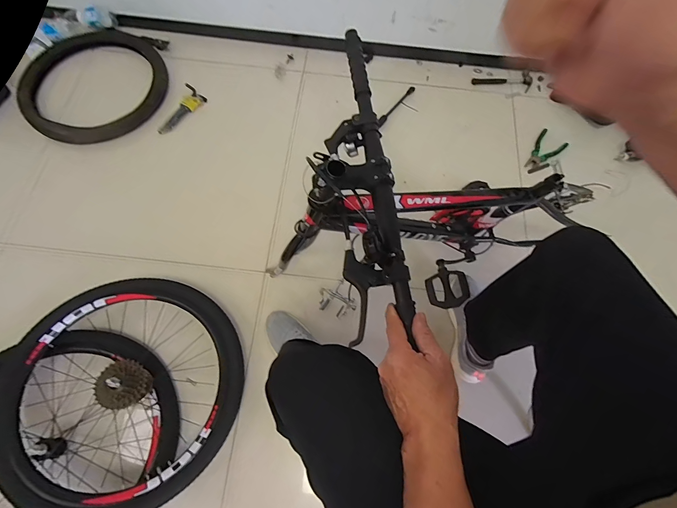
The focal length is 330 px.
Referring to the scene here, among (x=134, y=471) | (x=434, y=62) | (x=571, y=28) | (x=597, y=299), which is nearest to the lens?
(x=571, y=28)

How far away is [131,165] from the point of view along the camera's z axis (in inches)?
41.06

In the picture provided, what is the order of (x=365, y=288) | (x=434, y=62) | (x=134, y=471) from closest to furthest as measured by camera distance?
(x=365, y=288)
(x=134, y=471)
(x=434, y=62)

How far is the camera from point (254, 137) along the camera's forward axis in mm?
1108

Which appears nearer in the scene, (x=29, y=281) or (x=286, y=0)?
(x=29, y=281)

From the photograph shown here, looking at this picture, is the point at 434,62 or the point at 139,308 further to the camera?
the point at 434,62

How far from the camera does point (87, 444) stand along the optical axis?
0.767 m

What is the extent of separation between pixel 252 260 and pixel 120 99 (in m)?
0.678

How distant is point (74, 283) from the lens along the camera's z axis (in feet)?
2.981

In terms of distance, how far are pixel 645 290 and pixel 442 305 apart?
1.209 ft

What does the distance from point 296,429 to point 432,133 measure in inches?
43.50

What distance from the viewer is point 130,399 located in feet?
2.418

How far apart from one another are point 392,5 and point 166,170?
916 mm

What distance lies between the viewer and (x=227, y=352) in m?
0.848

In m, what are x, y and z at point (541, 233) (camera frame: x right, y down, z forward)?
(0.667, -0.067, 1.084)

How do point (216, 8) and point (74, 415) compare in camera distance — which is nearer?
point (74, 415)

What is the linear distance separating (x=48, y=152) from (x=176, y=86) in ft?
1.460

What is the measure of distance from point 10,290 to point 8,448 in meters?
0.392

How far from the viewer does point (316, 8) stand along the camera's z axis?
1.122 metres

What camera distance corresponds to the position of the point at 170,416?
0.792m

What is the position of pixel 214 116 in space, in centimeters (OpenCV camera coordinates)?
(-41.8, -46.5, 112.1)

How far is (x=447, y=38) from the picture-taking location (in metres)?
1.189

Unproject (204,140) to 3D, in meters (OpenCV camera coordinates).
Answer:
(-0.437, -0.371, 1.084)
